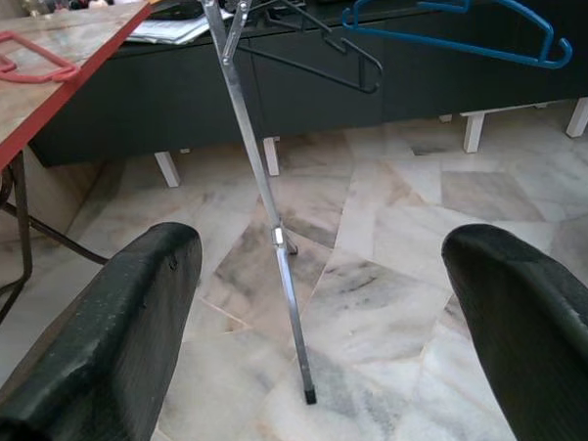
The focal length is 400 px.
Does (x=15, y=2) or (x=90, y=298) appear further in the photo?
(x=15, y=2)

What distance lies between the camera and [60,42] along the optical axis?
2.137 ft

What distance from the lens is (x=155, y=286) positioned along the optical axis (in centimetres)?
7.2

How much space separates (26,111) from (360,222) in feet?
3.13

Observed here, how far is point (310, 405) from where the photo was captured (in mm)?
870

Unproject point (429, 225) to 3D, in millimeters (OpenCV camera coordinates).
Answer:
(413, 15, 1213)

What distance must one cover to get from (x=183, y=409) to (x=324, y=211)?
70.3 cm

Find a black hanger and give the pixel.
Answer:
(314, 55)

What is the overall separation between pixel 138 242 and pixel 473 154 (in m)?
1.53

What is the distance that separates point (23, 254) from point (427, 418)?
1.00 m

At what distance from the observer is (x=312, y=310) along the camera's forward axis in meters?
1.04

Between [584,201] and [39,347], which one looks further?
[584,201]

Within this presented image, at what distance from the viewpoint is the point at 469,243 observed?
8.9 cm

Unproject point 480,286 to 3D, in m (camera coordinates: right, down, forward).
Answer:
(0.040, 0.014, 0.086)

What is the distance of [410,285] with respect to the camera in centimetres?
106.3

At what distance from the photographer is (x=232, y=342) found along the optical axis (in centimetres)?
100.0

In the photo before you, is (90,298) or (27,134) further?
(27,134)

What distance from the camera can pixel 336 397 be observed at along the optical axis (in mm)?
876
